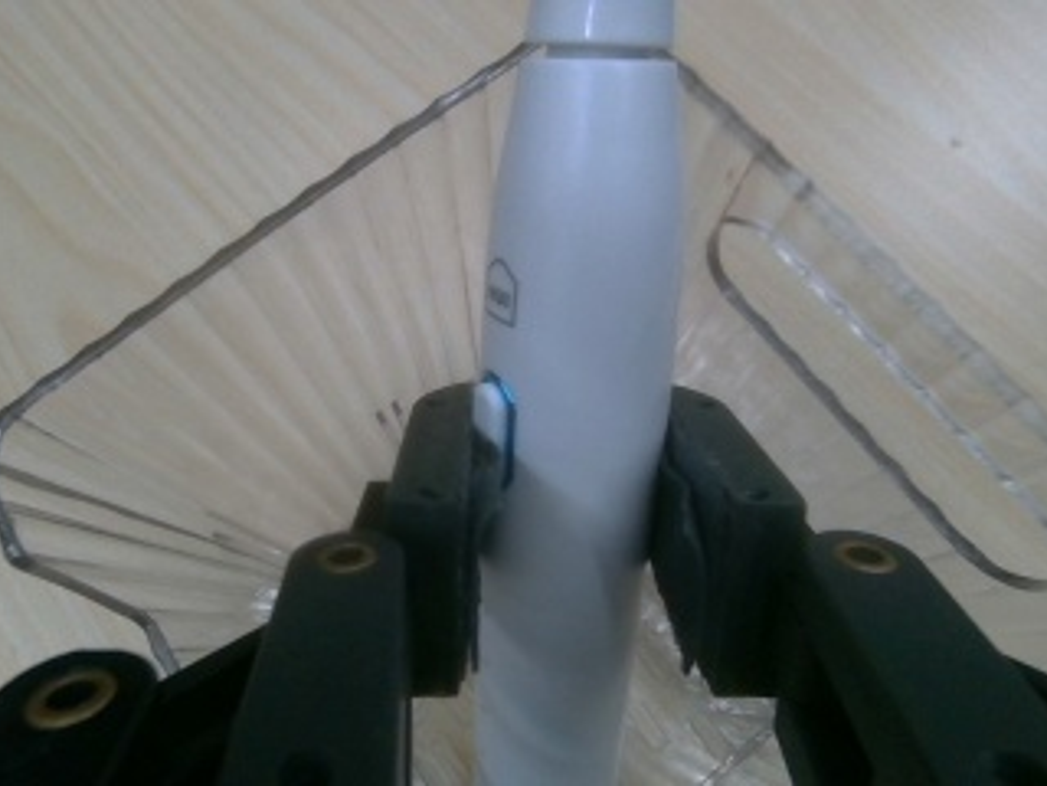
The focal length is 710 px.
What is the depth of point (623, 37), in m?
0.074
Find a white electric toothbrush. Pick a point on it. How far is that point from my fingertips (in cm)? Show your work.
Where the fingertips would meet: at (552, 434), depth ≈ 11.2 cm
White electric toothbrush: at (587, 240), depth ≈ 7.7 cm
Ahead = object depth − fingertip depth = 7.7 − 11.2 = -3.5 cm
Right of the fingertips ≈ 0.1 cm
Down from the fingertips ≈ -2.3 cm
Straight-line distance = √(ahead² + right² + down²) = √((-3.5)² + 0.1² + (-2.3)²) = 4.2 cm
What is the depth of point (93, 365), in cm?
19.3
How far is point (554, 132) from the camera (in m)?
0.076
